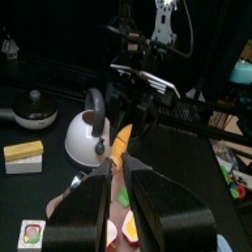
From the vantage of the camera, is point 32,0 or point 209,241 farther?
point 32,0

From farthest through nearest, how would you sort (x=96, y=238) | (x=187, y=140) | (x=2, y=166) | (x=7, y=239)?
(x=187, y=140)
(x=2, y=166)
(x=7, y=239)
(x=96, y=238)

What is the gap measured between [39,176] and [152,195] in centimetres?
38.3

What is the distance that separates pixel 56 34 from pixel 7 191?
20.88 inches

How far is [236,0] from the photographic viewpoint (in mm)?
713

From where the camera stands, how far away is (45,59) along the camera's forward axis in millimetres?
792

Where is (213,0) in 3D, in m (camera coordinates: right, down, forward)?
(0.298, -0.322, 0.724)

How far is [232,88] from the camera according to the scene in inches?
33.10

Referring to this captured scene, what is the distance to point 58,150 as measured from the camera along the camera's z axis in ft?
1.573

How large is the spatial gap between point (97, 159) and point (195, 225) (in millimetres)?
381

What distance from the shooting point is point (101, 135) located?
0.445 metres

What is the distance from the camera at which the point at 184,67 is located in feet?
2.672

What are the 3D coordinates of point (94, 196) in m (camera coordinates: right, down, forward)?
(-0.014, 0.024, 0.091)

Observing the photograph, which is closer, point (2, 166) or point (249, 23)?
point (2, 166)

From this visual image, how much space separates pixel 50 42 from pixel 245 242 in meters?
0.770

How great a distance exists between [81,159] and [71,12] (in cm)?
48.0

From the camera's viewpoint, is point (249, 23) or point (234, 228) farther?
point (249, 23)

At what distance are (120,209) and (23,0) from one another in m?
0.679

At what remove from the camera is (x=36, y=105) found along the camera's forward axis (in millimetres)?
505

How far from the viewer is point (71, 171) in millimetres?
444

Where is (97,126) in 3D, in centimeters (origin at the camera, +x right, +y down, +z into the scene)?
(-6.1, 0.0, 42.8)

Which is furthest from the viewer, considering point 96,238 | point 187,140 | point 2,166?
point 187,140

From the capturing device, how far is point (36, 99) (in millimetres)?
509
